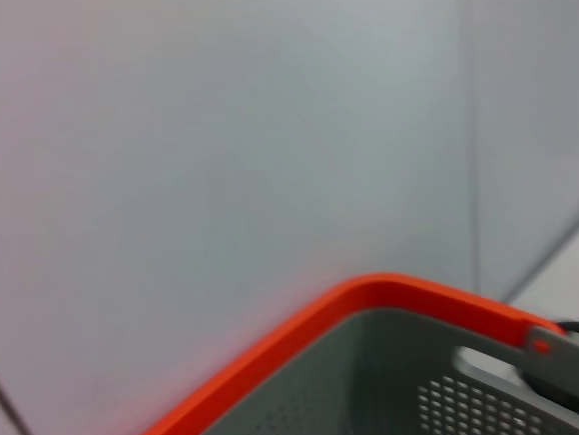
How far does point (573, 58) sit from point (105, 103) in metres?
0.480

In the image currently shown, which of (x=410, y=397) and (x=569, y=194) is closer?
(x=410, y=397)

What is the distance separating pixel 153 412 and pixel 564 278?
1.541 feet

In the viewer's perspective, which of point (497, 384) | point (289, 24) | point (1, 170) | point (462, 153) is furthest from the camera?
point (462, 153)

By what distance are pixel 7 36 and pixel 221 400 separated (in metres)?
0.223

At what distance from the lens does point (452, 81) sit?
45.9 cm

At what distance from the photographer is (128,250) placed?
12.15 inches

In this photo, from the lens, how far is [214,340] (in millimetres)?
368

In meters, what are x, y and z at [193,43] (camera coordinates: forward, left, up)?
(0.298, 0.047, 0.085)

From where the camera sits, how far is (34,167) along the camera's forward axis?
263 mm

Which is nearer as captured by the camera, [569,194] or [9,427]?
[9,427]

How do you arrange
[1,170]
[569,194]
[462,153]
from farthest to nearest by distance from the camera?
[569,194]
[462,153]
[1,170]

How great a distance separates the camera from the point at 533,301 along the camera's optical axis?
62.4cm

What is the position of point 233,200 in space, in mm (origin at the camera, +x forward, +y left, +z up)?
(346, 32, 10)

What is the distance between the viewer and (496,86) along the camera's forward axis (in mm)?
505

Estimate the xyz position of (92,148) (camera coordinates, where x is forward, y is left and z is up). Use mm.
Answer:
(278, 90, 31)

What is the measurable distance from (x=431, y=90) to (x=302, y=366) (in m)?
0.217

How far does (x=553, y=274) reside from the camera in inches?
25.59

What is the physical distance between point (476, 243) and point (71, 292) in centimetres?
38.3

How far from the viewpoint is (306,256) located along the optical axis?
404mm

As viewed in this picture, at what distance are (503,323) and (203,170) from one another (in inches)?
7.82

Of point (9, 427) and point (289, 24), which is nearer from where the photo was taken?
point (9, 427)

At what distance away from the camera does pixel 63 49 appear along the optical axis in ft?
0.842
